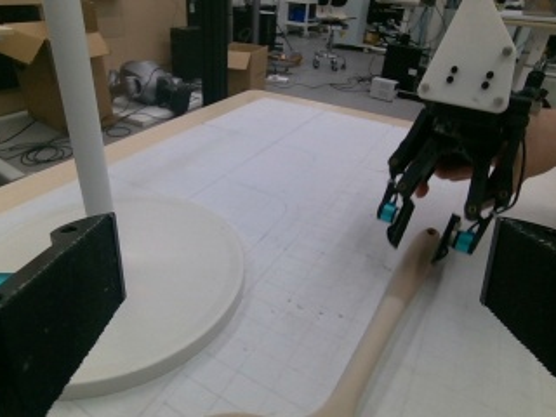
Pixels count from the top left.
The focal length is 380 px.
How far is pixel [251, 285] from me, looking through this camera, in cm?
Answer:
29.6
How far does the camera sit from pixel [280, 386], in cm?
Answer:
22.5
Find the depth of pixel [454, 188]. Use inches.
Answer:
18.4
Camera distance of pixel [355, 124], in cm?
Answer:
64.2
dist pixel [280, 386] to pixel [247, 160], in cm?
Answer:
31.9
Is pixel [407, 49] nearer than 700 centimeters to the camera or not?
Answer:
yes
